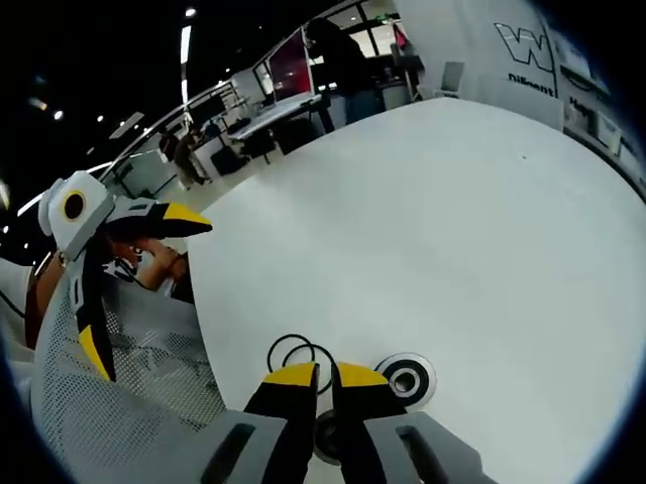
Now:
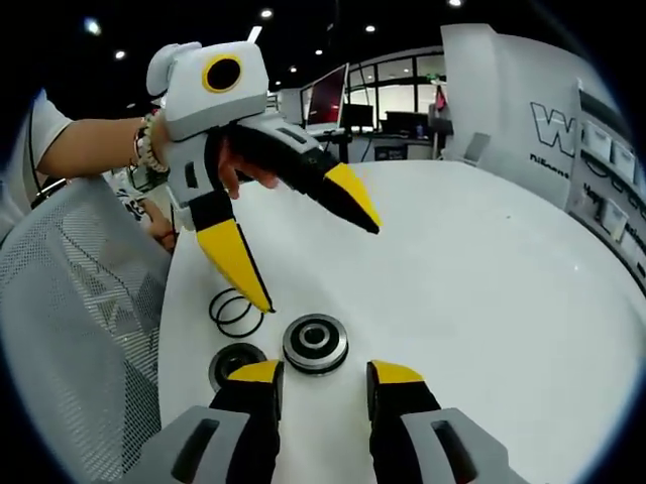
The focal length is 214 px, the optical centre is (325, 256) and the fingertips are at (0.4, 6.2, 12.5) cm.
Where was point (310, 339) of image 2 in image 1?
[402, 387]
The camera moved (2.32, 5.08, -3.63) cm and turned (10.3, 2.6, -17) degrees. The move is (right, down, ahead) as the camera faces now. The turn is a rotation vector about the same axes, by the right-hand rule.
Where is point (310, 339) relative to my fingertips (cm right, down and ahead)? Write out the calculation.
Same point in image 1: (402, 387)
Lens distortion: too large to triangulate
Depth by eye ≈ 13.1 cm
Right of the camera ≈ -1.0 cm
Down from the camera ≈ 5.3 cm
From the fingertips = (right, down, depth) − fingertips = (-1.0, 5.3, 13.1) − (0.4, 6.2, 12.5) = (-1.4, -0.9, 0.6) cm
Would closing now pinch that exact spot? maybe
